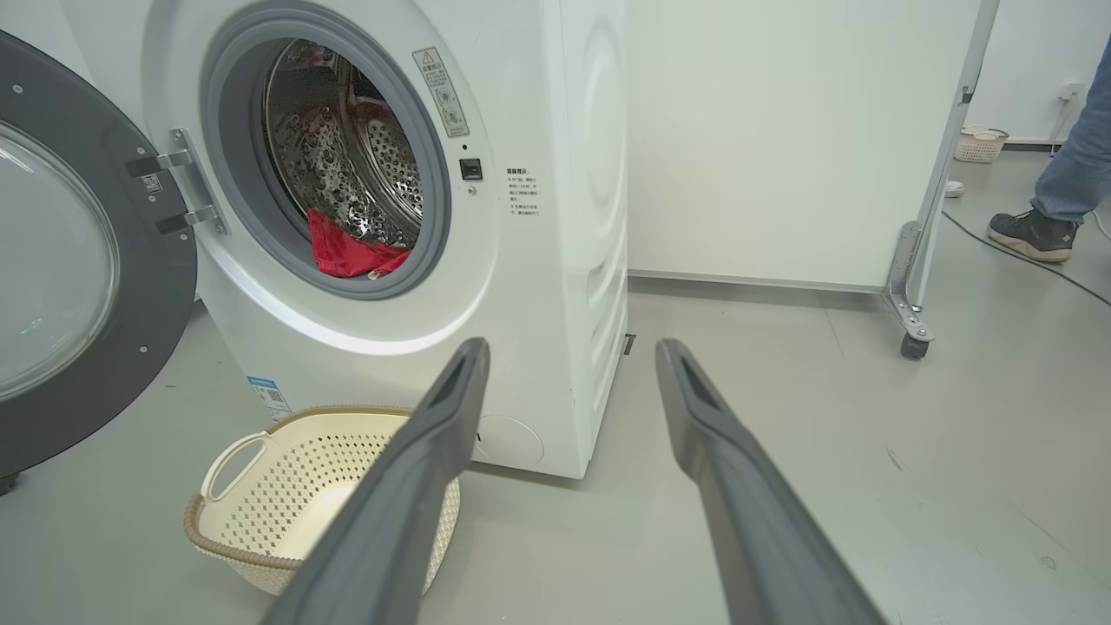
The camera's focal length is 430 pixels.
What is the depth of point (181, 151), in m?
0.52
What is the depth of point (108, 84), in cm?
48.8
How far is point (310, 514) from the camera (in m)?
0.62
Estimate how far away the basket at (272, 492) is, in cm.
54.0
